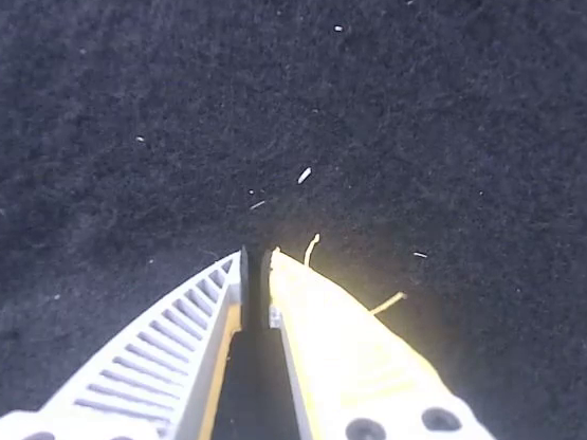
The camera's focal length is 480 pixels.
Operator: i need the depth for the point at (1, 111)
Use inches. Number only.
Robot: 4.8
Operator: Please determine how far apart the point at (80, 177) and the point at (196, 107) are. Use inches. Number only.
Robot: 1.4
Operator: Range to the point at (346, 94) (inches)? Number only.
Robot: 5.3
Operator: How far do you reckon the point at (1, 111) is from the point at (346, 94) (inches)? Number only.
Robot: 3.6
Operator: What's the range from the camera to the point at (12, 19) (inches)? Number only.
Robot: 4.8
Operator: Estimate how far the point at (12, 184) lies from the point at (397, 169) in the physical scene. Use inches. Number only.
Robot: 4.0
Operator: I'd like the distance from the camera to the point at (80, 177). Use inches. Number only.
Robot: 5.1
